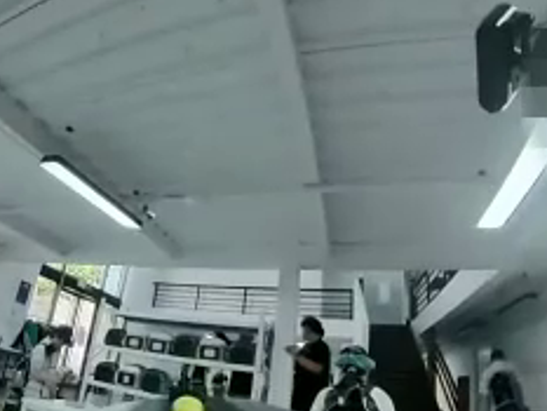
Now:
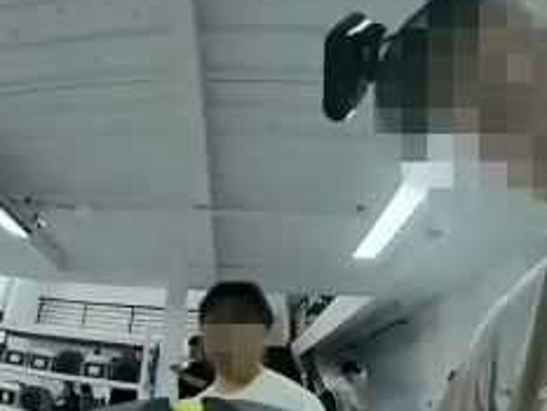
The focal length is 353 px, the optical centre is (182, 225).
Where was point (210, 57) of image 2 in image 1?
[302, 29]
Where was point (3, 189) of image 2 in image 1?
[112, 185]
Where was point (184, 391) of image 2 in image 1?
[300, 373]
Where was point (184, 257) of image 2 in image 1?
[295, 236]
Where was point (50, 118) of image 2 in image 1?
[149, 113]
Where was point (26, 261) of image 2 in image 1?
[140, 250]
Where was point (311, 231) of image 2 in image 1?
[428, 201]
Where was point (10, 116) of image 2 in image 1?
[111, 116]
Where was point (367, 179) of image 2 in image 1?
[486, 141]
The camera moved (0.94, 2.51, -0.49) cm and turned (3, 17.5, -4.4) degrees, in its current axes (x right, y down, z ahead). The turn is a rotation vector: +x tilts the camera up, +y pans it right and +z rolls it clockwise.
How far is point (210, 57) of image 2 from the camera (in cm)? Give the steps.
Same point in image 1: (302, 29)
Lens distortion: too large to triangulate
Estimated depth ~ 173.4 cm
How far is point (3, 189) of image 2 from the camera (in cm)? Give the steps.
Same point in image 1: (112, 185)
Lens distortion: too large to triangulate
Estimated depth ~ 305.5 cm
